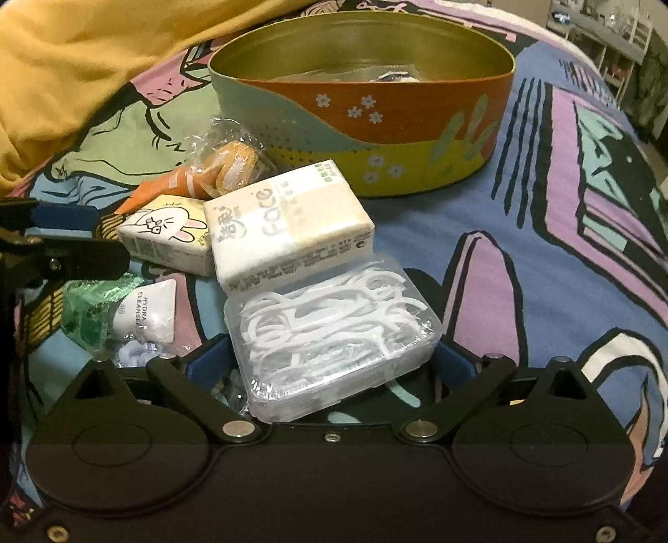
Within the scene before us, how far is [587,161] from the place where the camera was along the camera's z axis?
0.224 metres

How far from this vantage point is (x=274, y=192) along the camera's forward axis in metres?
0.148

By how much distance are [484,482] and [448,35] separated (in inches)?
15.14

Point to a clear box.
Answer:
(332,330)

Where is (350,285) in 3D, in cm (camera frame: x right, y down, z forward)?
(0.9, 1.1, 14.4)

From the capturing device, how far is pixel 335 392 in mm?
119

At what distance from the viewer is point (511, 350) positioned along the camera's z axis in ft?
0.459

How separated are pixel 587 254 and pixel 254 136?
25.1cm

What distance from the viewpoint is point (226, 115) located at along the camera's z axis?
20.8 centimetres

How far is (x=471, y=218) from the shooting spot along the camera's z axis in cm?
19.5

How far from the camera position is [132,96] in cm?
36.1

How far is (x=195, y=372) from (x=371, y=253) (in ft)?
0.320

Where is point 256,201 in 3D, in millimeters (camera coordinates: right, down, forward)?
(-37, -29, 146)

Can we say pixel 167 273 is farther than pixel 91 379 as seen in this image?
Yes

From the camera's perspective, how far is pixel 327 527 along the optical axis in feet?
0.107

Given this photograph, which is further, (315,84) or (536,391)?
(315,84)

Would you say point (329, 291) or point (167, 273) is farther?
point (167, 273)

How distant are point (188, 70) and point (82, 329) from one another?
1.384 ft
